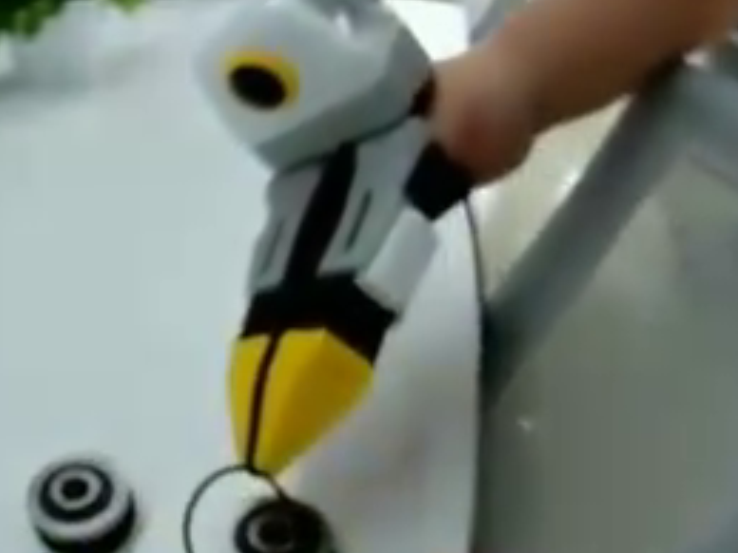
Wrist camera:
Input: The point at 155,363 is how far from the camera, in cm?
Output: It's roughly 30.1 cm from the lens.
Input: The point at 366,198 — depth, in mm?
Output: The point at 366,198 sits about 215 mm away.
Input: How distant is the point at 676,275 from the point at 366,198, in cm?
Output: About 16.4 cm.
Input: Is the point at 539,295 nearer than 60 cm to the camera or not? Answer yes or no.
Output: yes
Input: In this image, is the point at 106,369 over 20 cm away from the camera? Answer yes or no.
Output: yes
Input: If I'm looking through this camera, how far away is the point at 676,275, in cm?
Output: About 27.0 cm from the camera.
